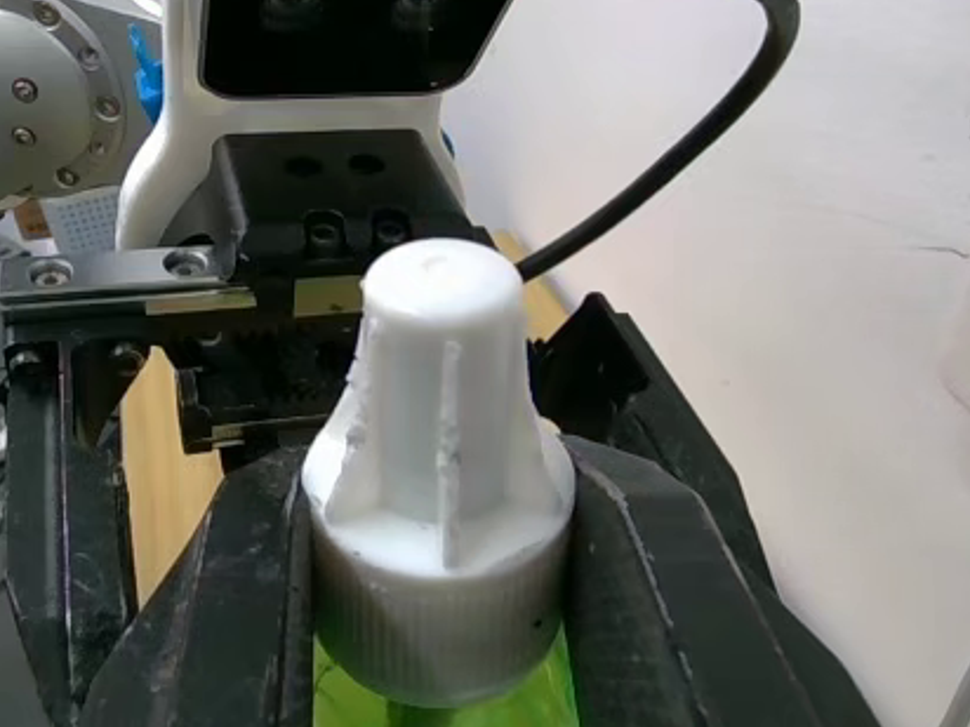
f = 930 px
### Report the longest visible dimension of the white cap. (in meters)
0.044

### width of the white cap, in meters?
0.024

### Tell me the distance between the camera and the white cap. (in meters)
0.077

